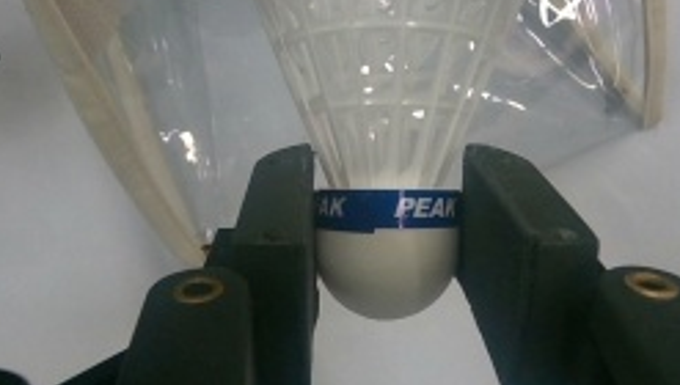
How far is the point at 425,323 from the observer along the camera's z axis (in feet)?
0.913

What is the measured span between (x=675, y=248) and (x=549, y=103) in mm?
97

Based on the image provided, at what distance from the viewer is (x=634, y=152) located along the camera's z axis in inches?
12.00

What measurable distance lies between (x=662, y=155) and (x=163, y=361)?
30.5 cm

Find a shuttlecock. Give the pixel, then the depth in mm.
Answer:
(389, 86), 82 mm

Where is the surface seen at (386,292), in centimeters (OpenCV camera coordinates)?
(0.7, 1.5, 8.8)

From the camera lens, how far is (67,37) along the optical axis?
15.3cm

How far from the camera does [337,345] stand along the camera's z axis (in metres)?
0.277

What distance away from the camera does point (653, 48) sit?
0.930 ft

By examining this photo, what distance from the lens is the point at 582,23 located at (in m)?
0.336

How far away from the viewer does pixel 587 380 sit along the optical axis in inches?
2.90

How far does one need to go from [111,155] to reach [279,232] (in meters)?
0.122

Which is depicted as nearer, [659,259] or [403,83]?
[403,83]

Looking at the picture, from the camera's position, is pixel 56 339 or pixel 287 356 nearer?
pixel 287 356

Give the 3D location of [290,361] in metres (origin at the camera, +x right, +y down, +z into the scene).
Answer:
(-0.007, 0.023, 0.080)

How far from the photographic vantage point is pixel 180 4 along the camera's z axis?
0.371 metres

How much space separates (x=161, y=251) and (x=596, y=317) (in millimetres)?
263

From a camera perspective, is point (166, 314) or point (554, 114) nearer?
point (166, 314)
